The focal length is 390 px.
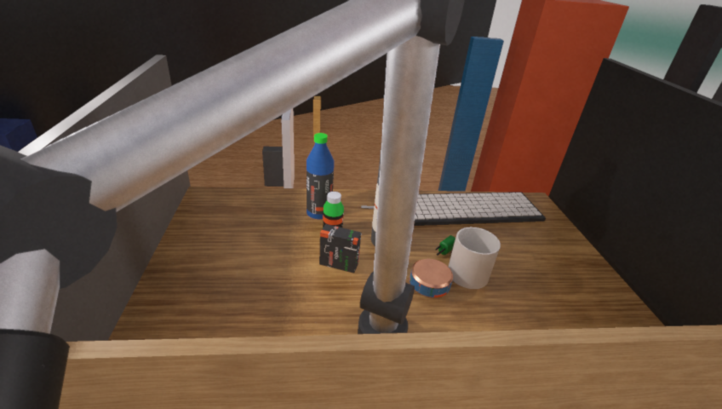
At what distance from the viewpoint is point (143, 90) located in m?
0.774

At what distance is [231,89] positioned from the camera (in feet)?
0.841

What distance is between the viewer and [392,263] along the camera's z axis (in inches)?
22.09

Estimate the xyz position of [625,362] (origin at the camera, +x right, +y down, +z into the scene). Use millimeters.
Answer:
(316, 189, 472)

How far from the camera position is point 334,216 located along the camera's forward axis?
0.888 metres

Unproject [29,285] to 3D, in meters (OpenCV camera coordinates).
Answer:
(-0.164, 0.040, 0.194)

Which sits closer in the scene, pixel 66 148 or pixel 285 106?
pixel 66 148

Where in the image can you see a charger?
(446, 245)

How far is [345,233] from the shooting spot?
0.798 m

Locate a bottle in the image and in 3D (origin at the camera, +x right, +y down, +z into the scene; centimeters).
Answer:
(333, 210), at (-6.2, 1.4, 88.1)

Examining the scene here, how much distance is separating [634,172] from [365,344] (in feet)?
2.602

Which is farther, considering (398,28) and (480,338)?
(480,338)

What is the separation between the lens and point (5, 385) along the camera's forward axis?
0.544 ft

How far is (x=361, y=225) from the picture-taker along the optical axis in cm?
97.4

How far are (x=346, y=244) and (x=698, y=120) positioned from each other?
0.701 m

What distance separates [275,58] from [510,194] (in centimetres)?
98.1

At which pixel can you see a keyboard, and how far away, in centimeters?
(475,209), 104.4 centimeters

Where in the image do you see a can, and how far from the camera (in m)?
(431, 278), 0.784 m

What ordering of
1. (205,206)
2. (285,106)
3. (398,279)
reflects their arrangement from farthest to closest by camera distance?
1. (205,206)
2. (398,279)
3. (285,106)

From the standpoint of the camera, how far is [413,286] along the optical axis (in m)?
0.638

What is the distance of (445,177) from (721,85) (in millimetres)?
1212
